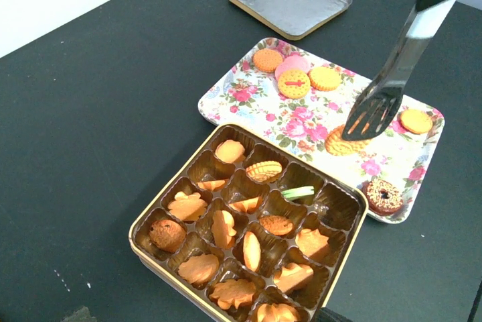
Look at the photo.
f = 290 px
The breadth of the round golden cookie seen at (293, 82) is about 5 centimetres.
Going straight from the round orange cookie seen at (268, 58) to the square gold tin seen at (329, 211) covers 27 centimetres.
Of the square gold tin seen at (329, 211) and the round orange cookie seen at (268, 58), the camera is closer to the square gold tin.
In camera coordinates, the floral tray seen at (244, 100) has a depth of 43 centimetres.
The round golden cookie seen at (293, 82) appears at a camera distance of 43 centimetres.
